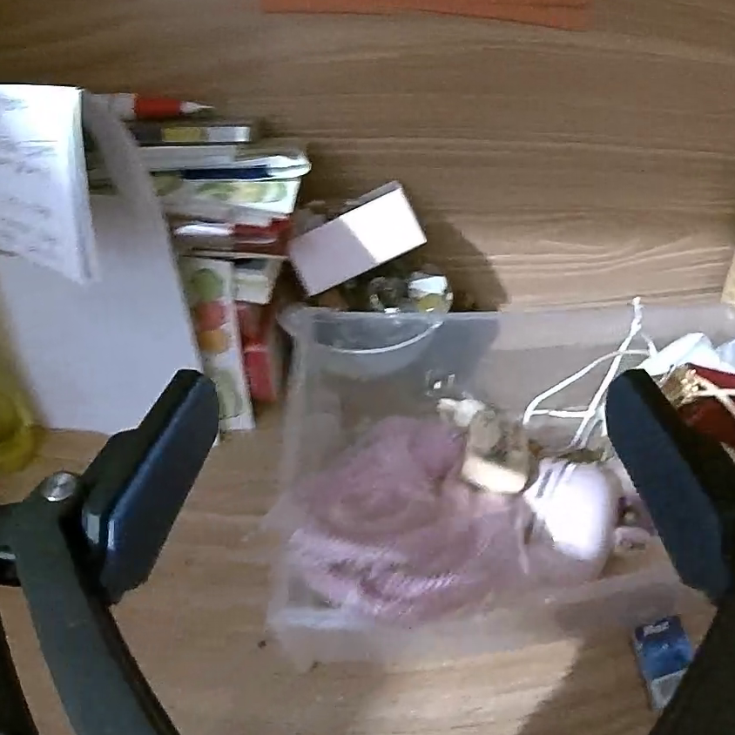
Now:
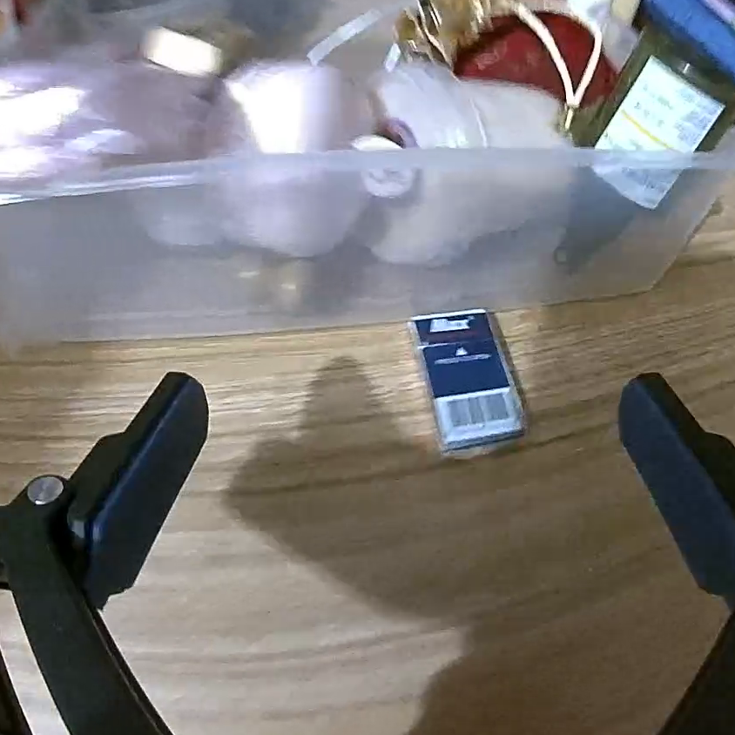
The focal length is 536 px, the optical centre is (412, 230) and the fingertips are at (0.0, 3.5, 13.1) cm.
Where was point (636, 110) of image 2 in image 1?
out of view
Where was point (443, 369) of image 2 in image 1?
[654, 660]
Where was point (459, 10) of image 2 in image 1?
[674, 391]
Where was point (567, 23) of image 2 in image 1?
out of view
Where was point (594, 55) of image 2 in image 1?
out of view
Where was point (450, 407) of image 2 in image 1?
[661, 684]
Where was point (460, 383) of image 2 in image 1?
[666, 668]
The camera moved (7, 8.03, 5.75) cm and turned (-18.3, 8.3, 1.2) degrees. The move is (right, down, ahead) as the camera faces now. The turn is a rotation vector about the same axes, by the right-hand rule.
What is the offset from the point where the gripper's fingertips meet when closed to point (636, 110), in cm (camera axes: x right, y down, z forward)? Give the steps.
Same point in image 1: out of view, so can't triangulate
Estimated depth ≈ 15.2 cm
Right of the camera ≈ 6.9 cm
Down from the camera ≈ -3.7 cm
Offset = (right, down, depth) − fingertips = (6.9, -3.7, 15.2) − (0.0, 3.5, 13.1) = (6.9, -7.2, 2.1) cm
Between the fingers? no
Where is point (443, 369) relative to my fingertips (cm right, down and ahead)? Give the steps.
Same point in image 1: (654, 660)
Lens distortion: too large to triangulate
Estimated depth ≈ 16.4 cm
Right of the camera ≈ 1.0 cm
Down from the camera ≈ 4.4 cm
Offset = (right, down, depth) − fingertips = (1.0, 4.4, 16.4) − (0.0, 3.5, 13.1) = (1.0, 0.9, 3.3) cm
Between the fingers? no
